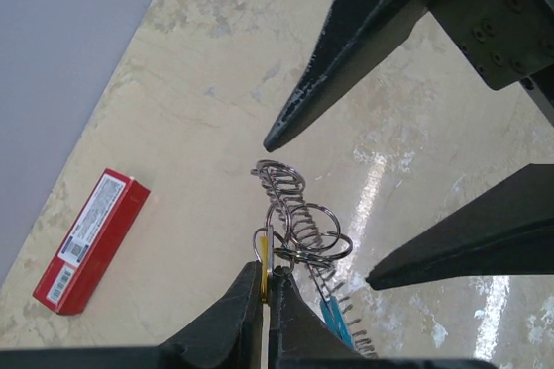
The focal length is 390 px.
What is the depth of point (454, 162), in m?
0.463
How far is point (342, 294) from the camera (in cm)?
44.3
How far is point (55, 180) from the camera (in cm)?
57.1
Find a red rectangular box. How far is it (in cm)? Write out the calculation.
Location: (72, 274)
Edges: (53, 309), (128, 177)
Span in pixels = √((128 - 53)² + (309 - 177)²) = 152 px
Actual span ≈ 18.5 cm
Depth = focal length × actual span / span in pixels = 390 × 18.5 / 152 = 47.5 cm
